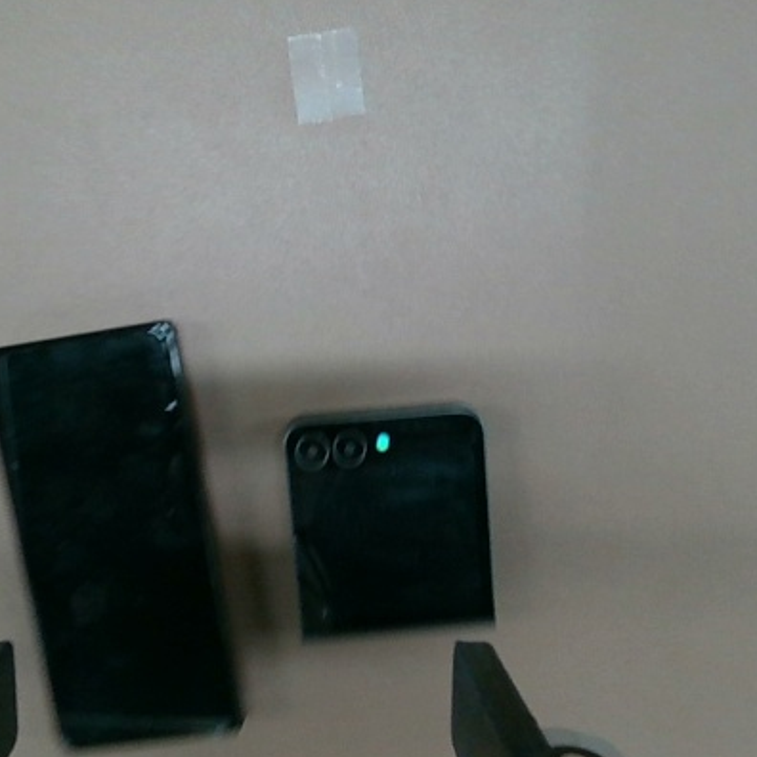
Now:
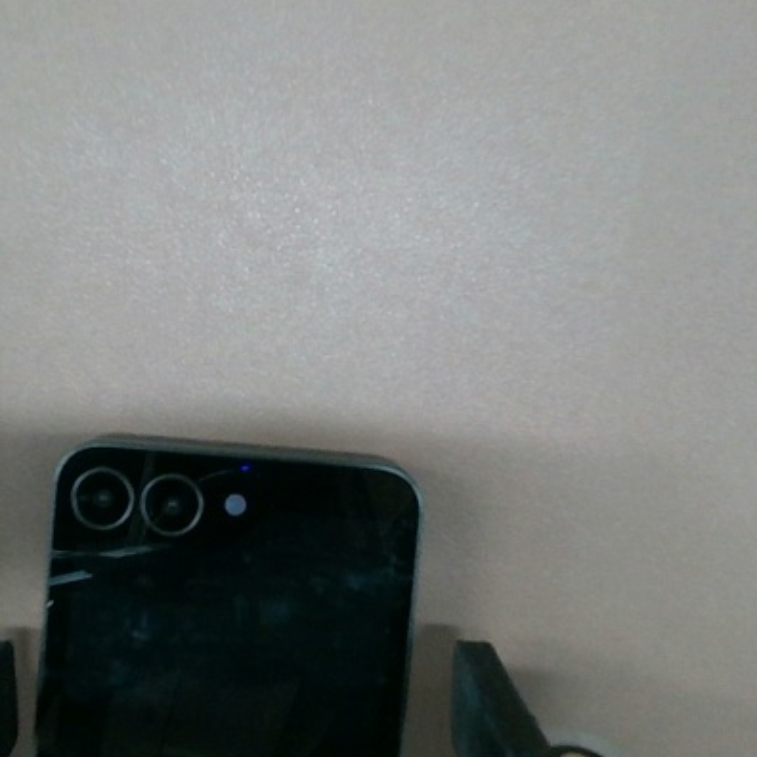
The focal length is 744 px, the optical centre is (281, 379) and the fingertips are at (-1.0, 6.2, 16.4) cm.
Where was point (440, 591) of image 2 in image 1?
[502, 488]
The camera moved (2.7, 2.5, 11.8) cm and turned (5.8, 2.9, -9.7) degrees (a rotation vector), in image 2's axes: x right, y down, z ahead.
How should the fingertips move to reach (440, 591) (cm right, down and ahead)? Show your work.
In image 1: (502, 488)
Lens distortion: small
Without the rotation = (502, 488) rotated by (-5.8, -2.9, 9.7) degrees = (438, 597)
Disparity in y = 597 - 591 = 6 px, too small to triangulate
Depth ≈ 15.8 cm
Right of the camera = (x - centre x) · depth / focal length = (440 - 281) · 15.8 / 744 = 3.4 cm
Down from the camera = (y - centre y) · depth / focal length = (591 - 379) · 15.8 / 744 = 4.5 cm
From the fingertips = (right, down, depth) - fingertips = (3.4, 4.5, 15.8) - (-1.0, 6.2, 16.4) = (4.4, -1.7, -0.6) cm
Would the fingertips close on that exact spot? maybe
